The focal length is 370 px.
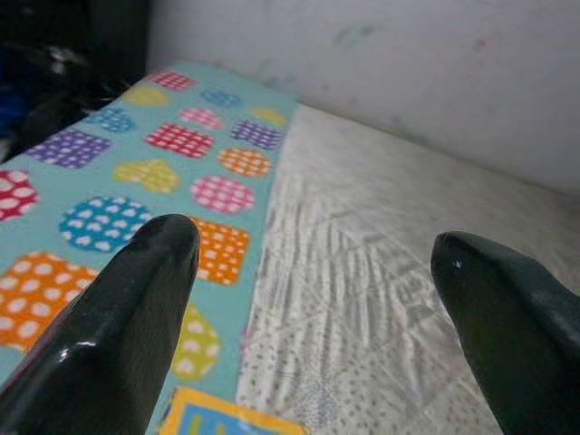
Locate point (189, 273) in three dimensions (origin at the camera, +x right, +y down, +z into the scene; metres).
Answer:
(-0.026, 0.014, 0.093)

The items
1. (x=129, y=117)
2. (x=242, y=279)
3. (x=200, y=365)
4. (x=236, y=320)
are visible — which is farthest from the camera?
(x=129, y=117)

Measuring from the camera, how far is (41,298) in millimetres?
446

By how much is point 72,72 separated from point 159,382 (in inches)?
48.25

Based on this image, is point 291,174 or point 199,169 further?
point 291,174

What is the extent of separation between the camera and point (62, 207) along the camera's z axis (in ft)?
1.889

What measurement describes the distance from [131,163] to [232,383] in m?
0.486

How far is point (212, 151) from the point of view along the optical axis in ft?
2.810

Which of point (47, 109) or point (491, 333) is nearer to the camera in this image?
point (491, 333)

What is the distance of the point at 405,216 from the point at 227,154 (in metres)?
0.455

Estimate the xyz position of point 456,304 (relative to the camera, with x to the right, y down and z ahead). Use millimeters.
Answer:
(40, 22, 90)

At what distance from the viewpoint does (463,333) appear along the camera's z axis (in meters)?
0.087

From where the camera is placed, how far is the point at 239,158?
2.867ft

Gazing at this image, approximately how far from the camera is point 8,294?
43.6cm

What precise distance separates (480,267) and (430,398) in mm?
505

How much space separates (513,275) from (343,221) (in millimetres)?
728

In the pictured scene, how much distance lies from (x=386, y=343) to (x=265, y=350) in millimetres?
192

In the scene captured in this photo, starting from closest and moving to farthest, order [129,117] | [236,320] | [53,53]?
1. [236,320]
2. [129,117]
3. [53,53]

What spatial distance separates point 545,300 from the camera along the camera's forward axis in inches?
2.53

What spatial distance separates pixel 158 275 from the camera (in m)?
0.071

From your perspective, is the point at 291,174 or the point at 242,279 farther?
the point at 291,174

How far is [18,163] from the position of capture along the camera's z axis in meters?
0.624

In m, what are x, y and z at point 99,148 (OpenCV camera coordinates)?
(-0.388, -0.135, 0.732)
